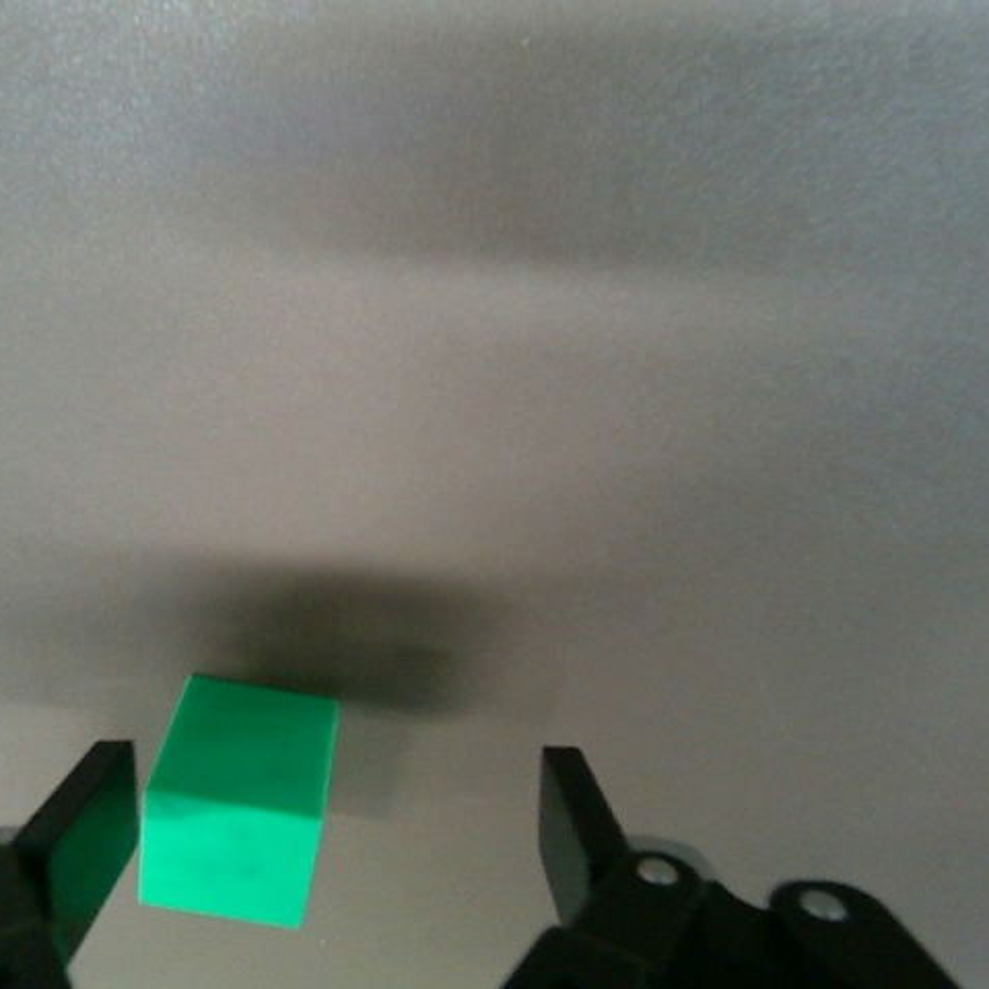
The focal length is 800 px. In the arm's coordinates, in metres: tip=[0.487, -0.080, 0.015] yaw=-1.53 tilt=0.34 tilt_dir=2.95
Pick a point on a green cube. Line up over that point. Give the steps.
Green cube: pixel (242, 777)
Where the gripper would land: (337, 805)
Error right in the picture ≈ -0.017 m
Error up in the picture ≈ 0.013 m
Picture right, in the arm's axes = (cos(yaw), sin(yaw)) = (cos(-1.53), sin(-1.53)) = (0.041, -0.999)
Picture up, in the arm's axes = (-sin(yaw), cos(yaw)) = (0.999, 0.041)
Move = error right * picture right + error up * picture up = -0.017 * (0.041, -0.999) + 0.013 * (0.999, 0.041) = (0.012, 0.018) m
Target = tip + move = (0.487, -0.080) + (0.012, 0.018) = (0.499, -0.062) m
Length of the move = sqrt(0.012^2 + 0.018^2) = 0.022 m
Already lined up (within 0.02 m)? 0.022 >= 0.02, so no
